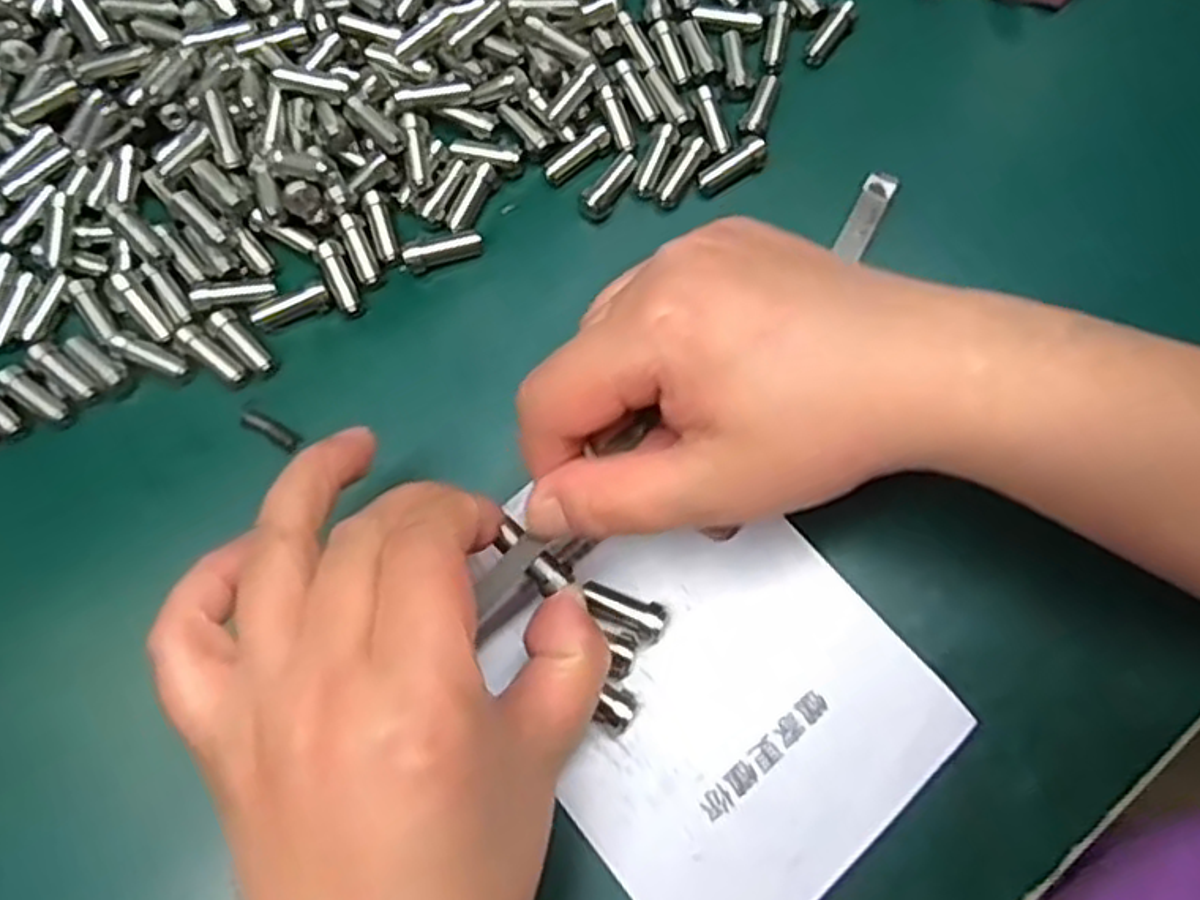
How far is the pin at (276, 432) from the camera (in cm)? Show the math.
Opposite edges: (242, 412), (301, 449)
Physical size ≈ 2.3 cm
Size in the image = √((301 - 242)² + (449 - 412)²) = 70 px
Focal length ≈ 930 px
Depth = focal length · physical size / size in the image = 930 · 2.3 / 70 = 30.6 cm
